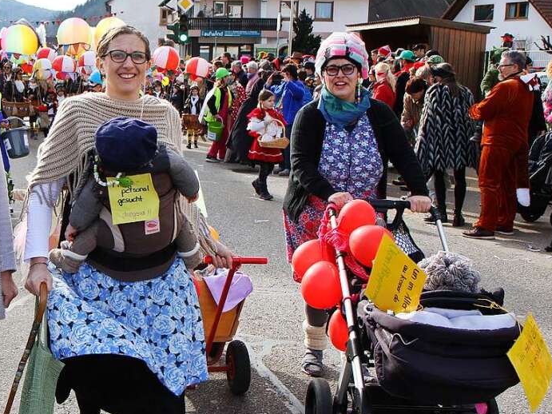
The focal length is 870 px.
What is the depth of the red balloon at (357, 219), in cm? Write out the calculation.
Edges: (337, 229), (376, 212)
Physical size ≈ 21.1 cm
Apparent size = sqrt((376 - 337)^2 + (229 - 212)^2) = 43 px
Distance = focal length * physical size / apparent size = 870 * 21.1 / 43 = 426.9 cm
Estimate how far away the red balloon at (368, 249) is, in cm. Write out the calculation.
Edges: (380, 226), (356, 262)
Physical size ≈ 20.5 cm
Apparent size = sqrt((380 - 356)^2 + (262 - 226)^2) = 43 px
Distance = focal length * physical size / apparent size = 870 * 20.5 / 43 = 414.8 cm
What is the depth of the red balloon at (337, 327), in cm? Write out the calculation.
Edges: (338, 309), (340, 351)
Physical size ≈ 21.1 cm
Apparent size = sqrt((340 - 338)^2 + (351 - 309)^2) = 42 px
Distance = focal length * physical size / apparent size = 870 * 21.1 / 42 = 437.1 cm
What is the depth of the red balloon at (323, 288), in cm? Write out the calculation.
Edges: (321, 261), (321, 309)
Physical size ≈ 25.1 cm
Apparent size = 309 - 261 = 48 px
Distance = focal length * physical size / apparent size = 870 * 25.1 / 48 = 454.9 cm
